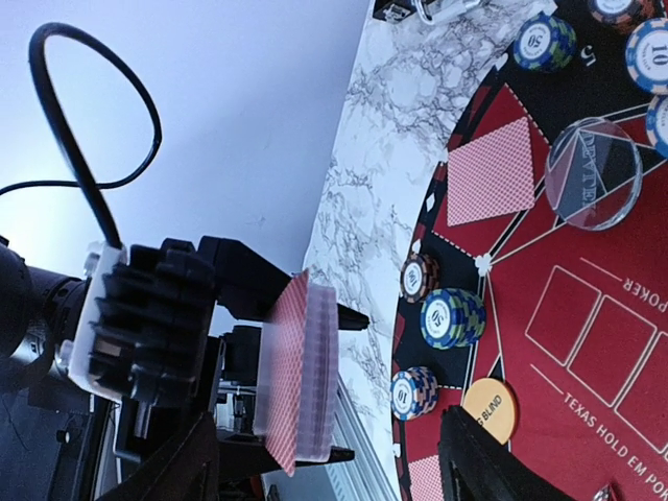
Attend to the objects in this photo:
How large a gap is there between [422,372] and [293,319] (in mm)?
178

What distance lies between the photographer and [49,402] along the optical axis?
28.11 inches

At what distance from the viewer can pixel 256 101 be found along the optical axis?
56.1 cm

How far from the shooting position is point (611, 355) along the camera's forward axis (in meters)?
0.133

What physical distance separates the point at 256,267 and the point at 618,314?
17.7 cm

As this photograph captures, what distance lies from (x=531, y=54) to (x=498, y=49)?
0.210ft

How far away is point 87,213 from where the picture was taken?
576 mm

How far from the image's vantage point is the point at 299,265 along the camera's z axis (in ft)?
2.402

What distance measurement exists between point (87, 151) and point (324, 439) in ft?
2.092

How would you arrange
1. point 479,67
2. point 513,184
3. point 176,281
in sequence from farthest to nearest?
point 479,67, point 513,184, point 176,281

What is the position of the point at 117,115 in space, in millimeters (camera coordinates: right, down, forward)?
(-352, -223, 512)

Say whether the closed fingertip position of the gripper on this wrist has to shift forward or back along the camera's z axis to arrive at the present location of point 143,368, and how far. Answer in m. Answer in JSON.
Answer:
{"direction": "back", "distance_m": 0.033}

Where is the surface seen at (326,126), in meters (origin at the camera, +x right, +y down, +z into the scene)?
(0.001, -0.212, 0.608)

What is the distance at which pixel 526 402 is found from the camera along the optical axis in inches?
6.97

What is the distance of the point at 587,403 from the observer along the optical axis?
0.139 m

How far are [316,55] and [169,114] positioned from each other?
0.264 metres

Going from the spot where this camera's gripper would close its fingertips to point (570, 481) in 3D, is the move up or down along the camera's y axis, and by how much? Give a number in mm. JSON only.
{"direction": "down", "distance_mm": 72}

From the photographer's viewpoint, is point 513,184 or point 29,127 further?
point 29,127

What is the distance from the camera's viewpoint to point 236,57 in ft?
1.702

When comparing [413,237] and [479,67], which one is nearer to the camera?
[479,67]

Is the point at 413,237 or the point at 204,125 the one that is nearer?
the point at 413,237

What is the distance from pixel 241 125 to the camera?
57.5 centimetres

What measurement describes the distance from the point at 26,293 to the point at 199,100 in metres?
0.500

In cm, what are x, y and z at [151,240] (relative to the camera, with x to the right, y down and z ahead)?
(-33.3, -1.4, 63.6)

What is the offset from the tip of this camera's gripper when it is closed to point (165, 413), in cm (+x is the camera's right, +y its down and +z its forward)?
(-6.8, 1.7, 3.6)

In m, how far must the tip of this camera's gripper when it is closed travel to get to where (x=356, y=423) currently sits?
0.327

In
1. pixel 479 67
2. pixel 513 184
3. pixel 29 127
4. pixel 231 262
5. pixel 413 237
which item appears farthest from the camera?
pixel 29 127
